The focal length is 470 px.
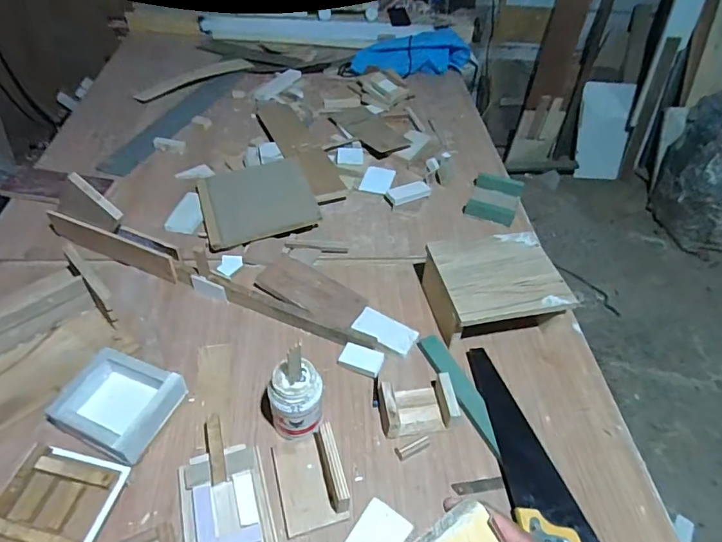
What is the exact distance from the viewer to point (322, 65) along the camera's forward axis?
61.95 inches

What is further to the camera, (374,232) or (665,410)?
(665,410)

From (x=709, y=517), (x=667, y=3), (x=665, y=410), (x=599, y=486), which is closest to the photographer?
(x=599, y=486)

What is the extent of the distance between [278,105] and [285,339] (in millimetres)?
829

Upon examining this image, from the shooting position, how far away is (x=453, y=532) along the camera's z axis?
254 mm

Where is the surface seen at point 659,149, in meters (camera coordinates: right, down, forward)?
(1.474, -0.598, 2.314)

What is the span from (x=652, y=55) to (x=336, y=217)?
1.98 metres

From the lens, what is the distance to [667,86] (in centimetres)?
220.4

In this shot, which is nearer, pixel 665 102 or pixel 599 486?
pixel 599 486

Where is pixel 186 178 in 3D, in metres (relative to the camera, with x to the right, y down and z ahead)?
(-0.417, -0.221, 1.124)

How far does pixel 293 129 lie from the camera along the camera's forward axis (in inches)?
51.39

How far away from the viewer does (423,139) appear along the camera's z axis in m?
1.27

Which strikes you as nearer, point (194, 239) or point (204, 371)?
point (204, 371)

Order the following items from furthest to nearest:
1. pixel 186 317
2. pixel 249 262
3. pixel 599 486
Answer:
pixel 249 262
pixel 186 317
pixel 599 486

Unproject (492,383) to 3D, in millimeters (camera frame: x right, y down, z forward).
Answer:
(225, 192, 801)

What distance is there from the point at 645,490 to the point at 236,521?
0.60 m

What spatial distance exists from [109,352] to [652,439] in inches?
65.43

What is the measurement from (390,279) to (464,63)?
3.469 ft

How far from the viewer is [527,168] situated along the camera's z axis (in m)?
2.35

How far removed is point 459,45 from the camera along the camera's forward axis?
1623mm

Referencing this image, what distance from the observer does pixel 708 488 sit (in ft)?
4.74

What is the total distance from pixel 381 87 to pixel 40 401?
1185 millimetres

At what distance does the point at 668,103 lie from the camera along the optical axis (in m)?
2.25
